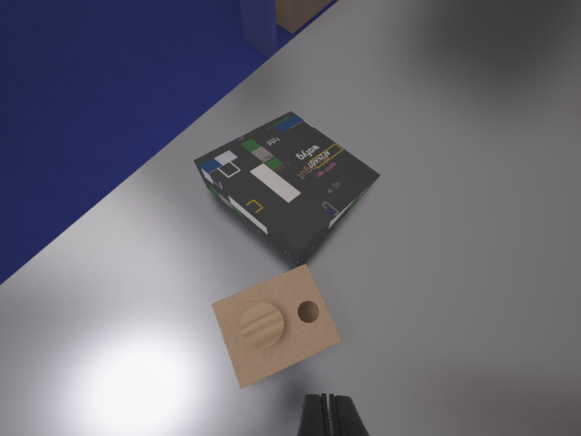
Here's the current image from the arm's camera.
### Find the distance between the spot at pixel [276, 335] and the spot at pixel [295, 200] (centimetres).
13.8

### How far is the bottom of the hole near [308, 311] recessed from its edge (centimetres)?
2.2

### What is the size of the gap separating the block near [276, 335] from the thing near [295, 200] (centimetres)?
0.7

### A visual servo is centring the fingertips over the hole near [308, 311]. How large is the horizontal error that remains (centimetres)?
5.7

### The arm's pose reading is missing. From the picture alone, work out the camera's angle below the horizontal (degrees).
68

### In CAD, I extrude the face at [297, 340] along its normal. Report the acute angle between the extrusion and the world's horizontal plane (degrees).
90

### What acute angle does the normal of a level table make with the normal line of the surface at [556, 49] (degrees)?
0

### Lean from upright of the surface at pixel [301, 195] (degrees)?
68

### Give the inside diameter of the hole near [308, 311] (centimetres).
2.1

